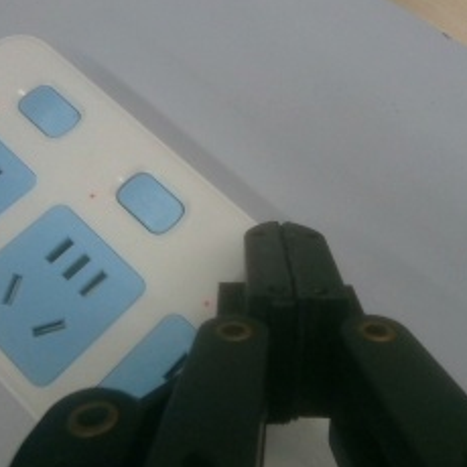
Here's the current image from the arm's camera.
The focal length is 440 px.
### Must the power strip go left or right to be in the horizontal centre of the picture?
right

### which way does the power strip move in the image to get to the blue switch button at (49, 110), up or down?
up

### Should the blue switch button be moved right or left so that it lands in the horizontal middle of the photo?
right

